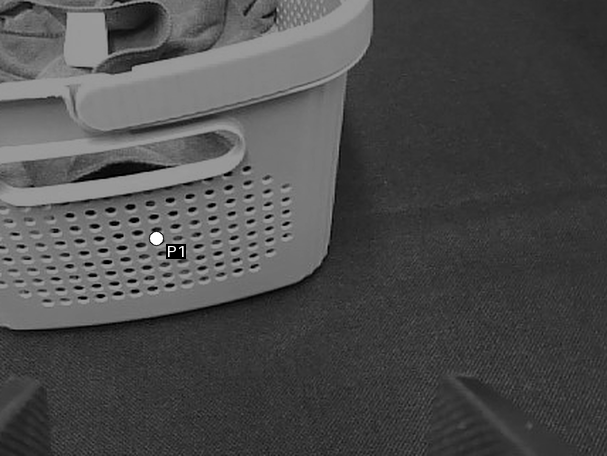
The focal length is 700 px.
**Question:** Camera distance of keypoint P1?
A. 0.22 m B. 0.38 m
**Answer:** B

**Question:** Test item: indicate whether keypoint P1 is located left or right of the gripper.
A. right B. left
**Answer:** B

